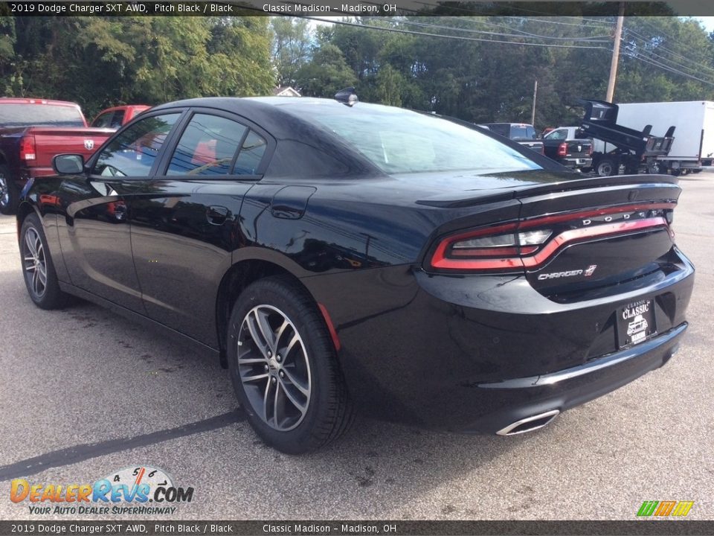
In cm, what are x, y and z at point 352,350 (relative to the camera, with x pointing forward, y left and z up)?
(243, 2, -31)

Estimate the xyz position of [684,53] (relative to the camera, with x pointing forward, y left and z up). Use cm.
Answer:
(5594, -2859, 1873)

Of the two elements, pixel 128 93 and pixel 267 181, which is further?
pixel 128 93

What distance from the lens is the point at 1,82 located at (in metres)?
21.0

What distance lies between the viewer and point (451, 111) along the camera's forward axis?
58.8m

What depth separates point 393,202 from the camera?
2.39 m

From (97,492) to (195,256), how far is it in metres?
1.14

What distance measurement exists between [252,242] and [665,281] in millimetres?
1771

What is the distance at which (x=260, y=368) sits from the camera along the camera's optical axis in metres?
2.93

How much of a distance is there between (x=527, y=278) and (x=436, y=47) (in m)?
60.8

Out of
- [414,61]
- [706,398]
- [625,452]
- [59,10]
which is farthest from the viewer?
[414,61]

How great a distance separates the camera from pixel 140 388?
3.50m

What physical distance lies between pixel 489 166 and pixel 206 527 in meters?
2.07

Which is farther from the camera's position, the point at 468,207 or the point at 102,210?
the point at 102,210

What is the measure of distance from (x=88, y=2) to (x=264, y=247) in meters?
21.3

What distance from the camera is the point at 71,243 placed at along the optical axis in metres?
4.26

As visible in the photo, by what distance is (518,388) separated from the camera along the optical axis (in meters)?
2.23

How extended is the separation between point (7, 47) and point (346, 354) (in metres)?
22.1

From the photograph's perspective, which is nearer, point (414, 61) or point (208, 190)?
point (208, 190)

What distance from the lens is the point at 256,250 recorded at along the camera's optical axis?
275 cm

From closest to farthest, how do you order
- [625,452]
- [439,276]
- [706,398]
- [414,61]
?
[439,276] < [625,452] < [706,398] < [414,61]

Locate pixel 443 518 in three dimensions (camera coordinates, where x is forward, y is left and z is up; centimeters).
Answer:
(237, -32, -93)

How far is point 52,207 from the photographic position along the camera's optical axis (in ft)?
14.7
